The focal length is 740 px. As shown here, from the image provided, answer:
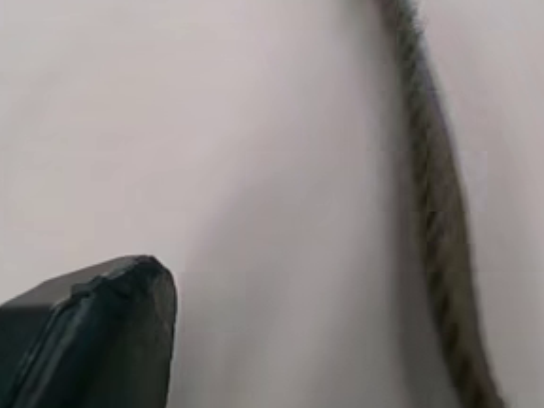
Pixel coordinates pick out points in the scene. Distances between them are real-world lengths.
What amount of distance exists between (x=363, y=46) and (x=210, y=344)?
7.1cm

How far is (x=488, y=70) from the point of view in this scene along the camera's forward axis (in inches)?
5.88

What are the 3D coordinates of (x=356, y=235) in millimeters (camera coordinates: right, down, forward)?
(16, 6, 138)

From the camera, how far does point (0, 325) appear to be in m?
0.071

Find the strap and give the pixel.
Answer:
(424,169)

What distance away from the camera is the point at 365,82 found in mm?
154

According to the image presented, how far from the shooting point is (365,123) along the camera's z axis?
149mm

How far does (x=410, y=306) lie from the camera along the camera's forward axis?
12.9cm

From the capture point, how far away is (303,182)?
14.6cm

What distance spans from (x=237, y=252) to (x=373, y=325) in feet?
0.098

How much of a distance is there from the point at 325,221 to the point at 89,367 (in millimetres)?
77

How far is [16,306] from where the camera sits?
7.5 cm

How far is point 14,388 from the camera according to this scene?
64 mm

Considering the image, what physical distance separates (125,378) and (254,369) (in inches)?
2.15

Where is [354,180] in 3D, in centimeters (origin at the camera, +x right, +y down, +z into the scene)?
(1.6, -0.5, 14.4)
